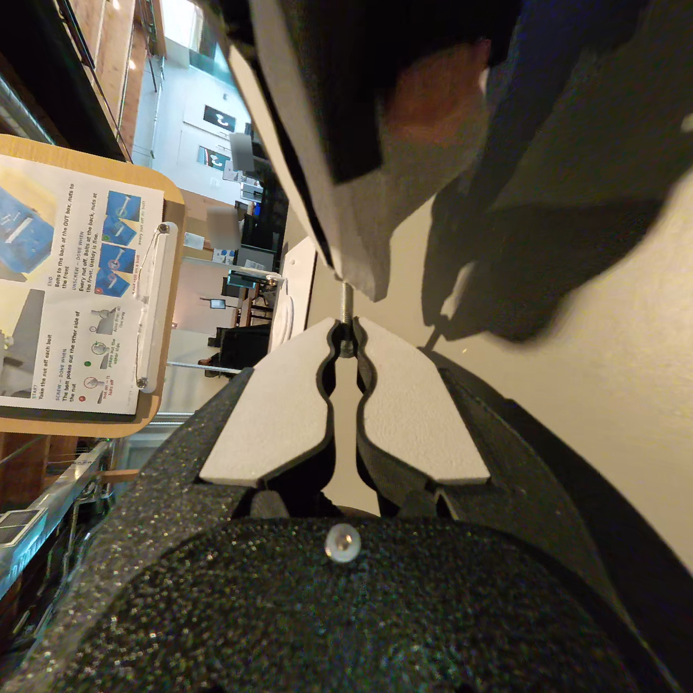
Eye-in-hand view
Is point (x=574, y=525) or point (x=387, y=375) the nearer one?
Point (x=574, y=525)

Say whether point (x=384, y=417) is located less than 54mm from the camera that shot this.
No

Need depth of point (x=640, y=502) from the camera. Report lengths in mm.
About 74mm

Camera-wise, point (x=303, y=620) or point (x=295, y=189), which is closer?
Point (x=303, y=620)

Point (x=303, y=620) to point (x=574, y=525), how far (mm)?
About 53mm

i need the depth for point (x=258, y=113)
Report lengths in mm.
About 103mm

